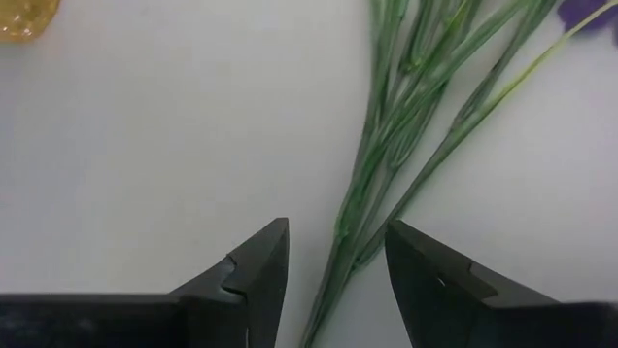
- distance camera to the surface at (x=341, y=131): 132mm
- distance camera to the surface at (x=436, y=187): 117mm
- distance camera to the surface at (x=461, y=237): 112mm
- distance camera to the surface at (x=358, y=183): 125mm
